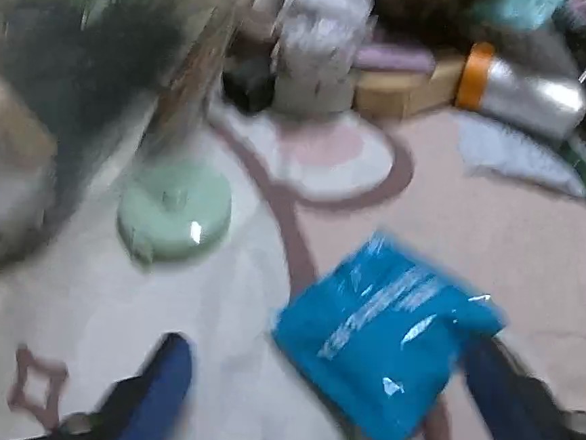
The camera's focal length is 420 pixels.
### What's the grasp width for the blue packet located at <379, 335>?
56 mm

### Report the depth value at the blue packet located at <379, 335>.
127 mm

